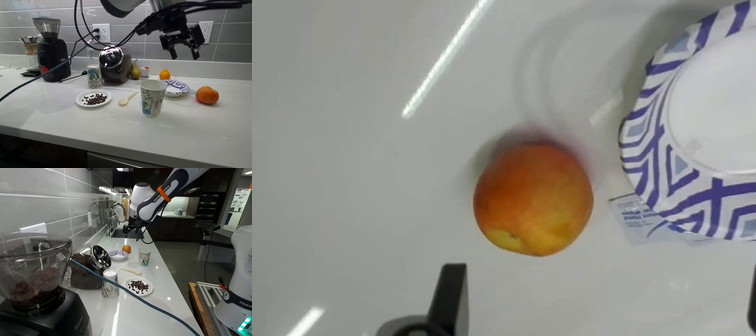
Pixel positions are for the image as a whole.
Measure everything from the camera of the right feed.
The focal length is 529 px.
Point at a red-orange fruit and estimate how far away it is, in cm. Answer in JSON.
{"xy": [535, 199], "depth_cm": 33.6}
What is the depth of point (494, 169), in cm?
35.2
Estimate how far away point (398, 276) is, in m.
0.51
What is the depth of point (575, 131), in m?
0.35
